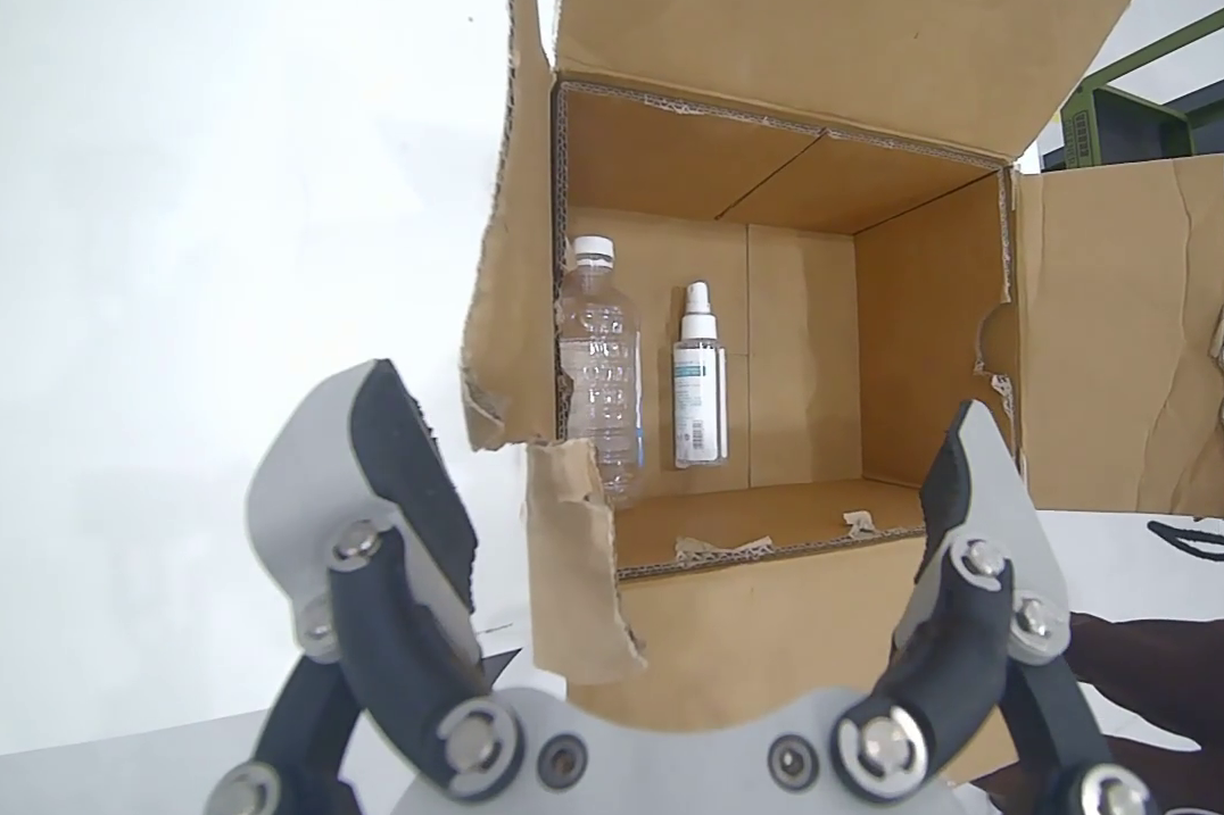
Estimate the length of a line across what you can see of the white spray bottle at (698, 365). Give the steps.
Real span ≈ 13.9 cm
Edges: (697, 281), (701, 465)
Span in the image = sqrt((701 - 697)^2 + (465 - 281)^2) = 184 px
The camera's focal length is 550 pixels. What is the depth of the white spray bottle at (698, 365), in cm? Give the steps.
Distance = focal length * real span / span in the image = 550 * 13.9 / 184 = 41.5 cm
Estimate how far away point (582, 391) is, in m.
0.35
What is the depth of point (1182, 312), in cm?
33.2
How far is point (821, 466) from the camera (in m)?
0.48
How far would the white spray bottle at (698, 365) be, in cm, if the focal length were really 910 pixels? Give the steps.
Distance = focal length * real span / span in the image = 910 * 13.9 / 184 = 68.7 cm
